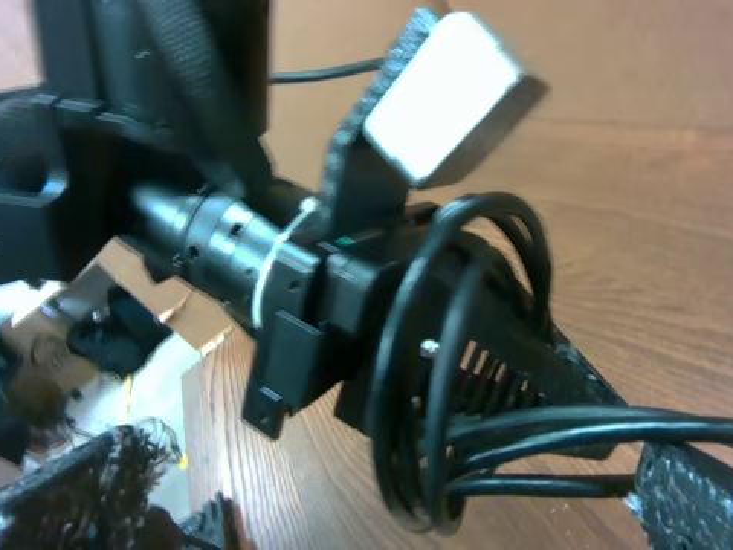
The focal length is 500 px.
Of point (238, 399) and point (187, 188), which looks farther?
point (238, 399)

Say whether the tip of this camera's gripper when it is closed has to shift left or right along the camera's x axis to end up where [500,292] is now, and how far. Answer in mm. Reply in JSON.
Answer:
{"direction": "right", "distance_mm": 34}

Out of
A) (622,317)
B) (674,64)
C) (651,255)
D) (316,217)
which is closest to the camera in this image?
(316,217)

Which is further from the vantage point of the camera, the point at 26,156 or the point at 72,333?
the point at 72,333

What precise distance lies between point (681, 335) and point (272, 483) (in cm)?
46.5

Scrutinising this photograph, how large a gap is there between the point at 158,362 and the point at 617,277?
11.515 feet

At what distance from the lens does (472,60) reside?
121 millimetres

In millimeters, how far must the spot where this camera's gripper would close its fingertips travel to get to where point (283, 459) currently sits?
560

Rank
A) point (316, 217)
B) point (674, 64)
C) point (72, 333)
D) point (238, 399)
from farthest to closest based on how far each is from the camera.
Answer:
point (72, 333) > point (238, 399) > point (674, 64) > point (316, 217)

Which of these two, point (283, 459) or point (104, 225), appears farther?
point (283, 459)

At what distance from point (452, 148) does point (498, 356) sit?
6.1 cm

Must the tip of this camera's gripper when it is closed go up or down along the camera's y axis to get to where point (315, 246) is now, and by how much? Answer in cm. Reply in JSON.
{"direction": "up", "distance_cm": 4.2}

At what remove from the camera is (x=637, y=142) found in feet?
2.150

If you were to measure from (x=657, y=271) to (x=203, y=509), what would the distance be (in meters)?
0.570

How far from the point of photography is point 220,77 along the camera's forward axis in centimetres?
15.9

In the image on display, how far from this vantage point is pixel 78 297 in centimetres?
352.3

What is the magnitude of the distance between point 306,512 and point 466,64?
514 millimetres

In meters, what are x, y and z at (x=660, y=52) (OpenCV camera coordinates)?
(0.363, -0.274, 0.581)

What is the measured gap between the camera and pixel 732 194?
0.492 meters

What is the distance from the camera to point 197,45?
151 millimetres

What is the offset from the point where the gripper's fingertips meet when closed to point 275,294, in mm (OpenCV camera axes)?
(-31, -29, 42)

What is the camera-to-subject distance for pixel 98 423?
11.061 feet

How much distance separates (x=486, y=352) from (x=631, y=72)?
2.144 feet

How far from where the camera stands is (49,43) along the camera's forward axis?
0.164 m

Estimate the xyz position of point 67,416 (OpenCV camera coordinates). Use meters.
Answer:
(-2.039, 0.971, 3.542)

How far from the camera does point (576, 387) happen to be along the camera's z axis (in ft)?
0.467

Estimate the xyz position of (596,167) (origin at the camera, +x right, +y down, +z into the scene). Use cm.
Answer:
(32.3, -15.1, 67.1)
